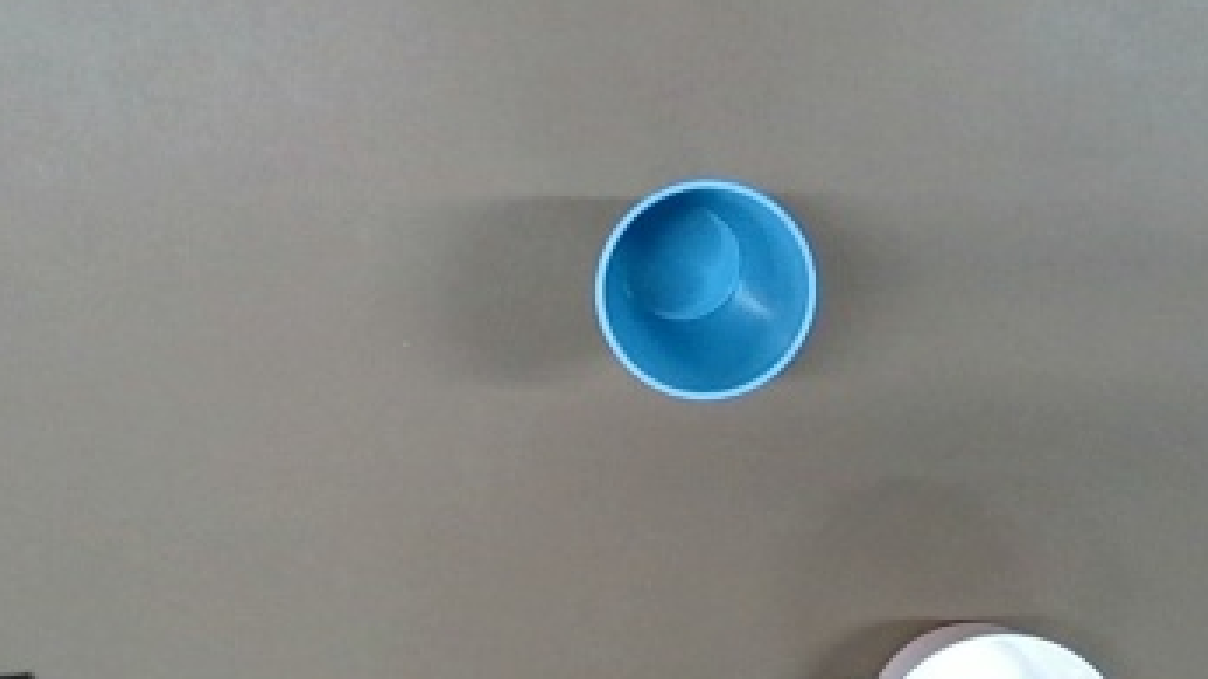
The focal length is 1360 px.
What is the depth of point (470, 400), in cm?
62.6
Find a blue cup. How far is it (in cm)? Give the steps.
Position in the image: (705, 288)
Edges: (596, 288), (814, 288)
Apparent span = 814 - 596 = 218 px
Physical span ≈ 9.5 cm
Depth = focal length · physical span / apparent span = 1360 · 9.5 / 218 = 59.3 cm
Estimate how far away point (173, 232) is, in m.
0.617
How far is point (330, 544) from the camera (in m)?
0.632
